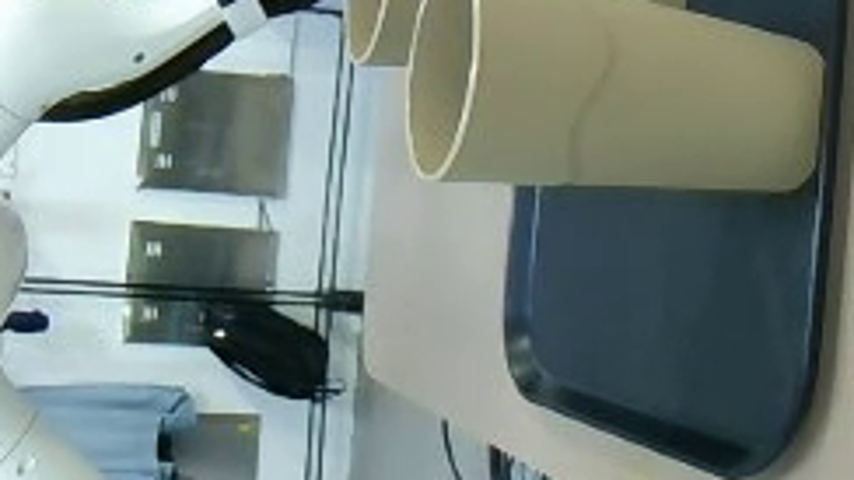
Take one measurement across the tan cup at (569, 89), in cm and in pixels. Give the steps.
True size ≈ 16.8 cm
Edge pixels: (411, 61), (817, 135)
Size in the image = √((817 - 411)² + (135 - 61)²) = 413 px
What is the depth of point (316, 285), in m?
4.378
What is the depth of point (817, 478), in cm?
51.3
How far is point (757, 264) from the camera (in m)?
0.557
